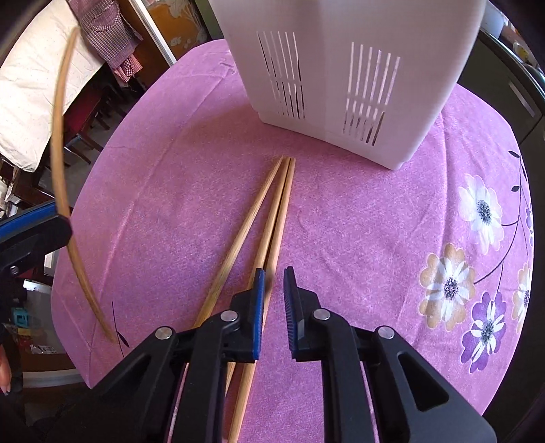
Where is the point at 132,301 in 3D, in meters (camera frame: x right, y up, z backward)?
(-0.126, -0.069, -0.152)

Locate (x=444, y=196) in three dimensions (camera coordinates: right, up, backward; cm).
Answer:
(14.2, 2.3, -12.8)

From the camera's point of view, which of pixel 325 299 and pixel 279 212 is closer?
pixel 325 299

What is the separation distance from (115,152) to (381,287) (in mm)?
336

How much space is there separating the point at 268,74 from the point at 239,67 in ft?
0.077

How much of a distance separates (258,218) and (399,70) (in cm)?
13.0

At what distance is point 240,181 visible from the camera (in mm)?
163

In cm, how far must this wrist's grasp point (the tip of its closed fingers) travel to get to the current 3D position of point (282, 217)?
4.6

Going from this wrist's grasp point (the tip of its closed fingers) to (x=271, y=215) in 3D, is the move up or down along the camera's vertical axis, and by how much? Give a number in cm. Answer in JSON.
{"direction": "up", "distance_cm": 4.3}

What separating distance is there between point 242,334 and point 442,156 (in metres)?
0.208

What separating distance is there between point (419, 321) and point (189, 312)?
16.8 cm

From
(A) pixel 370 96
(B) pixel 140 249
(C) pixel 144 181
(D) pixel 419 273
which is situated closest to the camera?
(A) pixel 370 96

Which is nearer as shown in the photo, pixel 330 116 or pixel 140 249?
pixel 330 116

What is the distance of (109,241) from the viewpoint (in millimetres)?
176

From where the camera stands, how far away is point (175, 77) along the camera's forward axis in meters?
0.247

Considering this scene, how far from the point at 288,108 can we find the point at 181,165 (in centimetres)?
11.1

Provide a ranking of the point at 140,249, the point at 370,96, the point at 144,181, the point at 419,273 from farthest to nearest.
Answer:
1. the point at 144,181
2. the point at 140,249
3. the point at 419,273
4. the point at 370,96

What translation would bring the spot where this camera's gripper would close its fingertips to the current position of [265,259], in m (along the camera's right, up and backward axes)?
(-0.005, 0.014, -0.012)

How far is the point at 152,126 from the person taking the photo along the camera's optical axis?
0.214 meters

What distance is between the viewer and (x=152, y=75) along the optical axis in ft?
2.890

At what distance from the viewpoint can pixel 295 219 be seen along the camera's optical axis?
0.478 feet

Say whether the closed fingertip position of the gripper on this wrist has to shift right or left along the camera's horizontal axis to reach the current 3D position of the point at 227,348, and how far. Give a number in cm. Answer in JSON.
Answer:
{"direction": "left", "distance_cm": 1.7}

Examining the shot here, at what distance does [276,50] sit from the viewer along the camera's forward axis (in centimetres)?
9.0

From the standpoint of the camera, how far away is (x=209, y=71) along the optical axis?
23.0 centimetres

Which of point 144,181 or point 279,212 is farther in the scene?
point 144,181

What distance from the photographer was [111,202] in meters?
0.191

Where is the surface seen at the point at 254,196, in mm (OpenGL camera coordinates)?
(-12, 22, -157)
